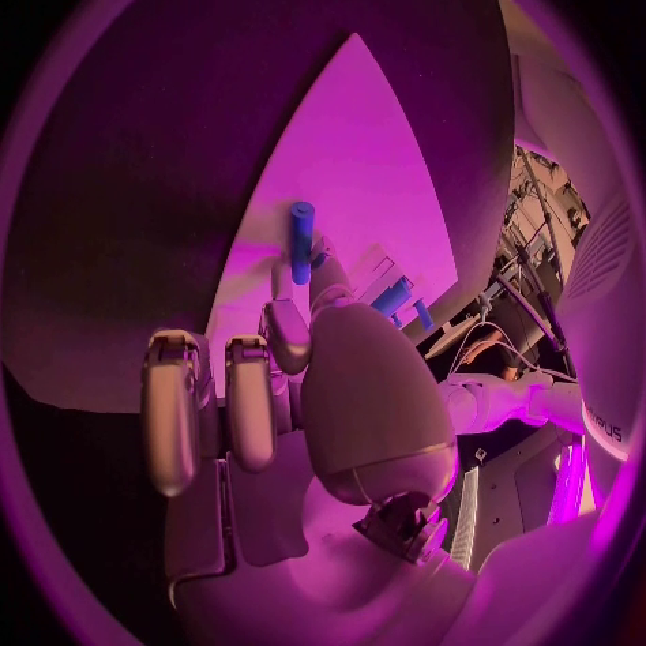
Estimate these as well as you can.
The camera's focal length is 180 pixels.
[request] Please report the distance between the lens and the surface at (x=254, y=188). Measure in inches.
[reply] 3.4
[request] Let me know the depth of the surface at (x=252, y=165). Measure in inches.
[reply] 3.1
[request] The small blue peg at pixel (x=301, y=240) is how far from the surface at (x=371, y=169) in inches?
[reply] 2.3
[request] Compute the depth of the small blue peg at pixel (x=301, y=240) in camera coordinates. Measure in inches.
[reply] 4.3
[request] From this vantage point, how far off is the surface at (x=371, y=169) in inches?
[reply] 3.9
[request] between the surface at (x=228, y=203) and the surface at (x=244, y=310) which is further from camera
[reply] surface at (x=244, y=310)
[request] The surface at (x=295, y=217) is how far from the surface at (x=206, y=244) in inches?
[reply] 2.3
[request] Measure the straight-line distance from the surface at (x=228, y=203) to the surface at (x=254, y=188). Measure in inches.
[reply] 0.6
